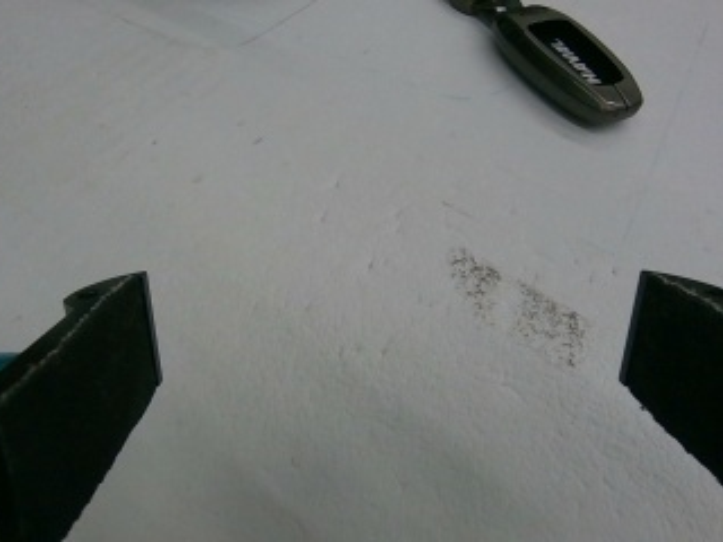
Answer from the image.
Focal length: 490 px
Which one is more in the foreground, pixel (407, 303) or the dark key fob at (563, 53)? Pixel (407, 303)
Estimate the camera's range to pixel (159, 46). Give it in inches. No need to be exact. About 10 in
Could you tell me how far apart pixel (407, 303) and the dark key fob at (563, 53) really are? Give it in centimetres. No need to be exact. About 16 cm
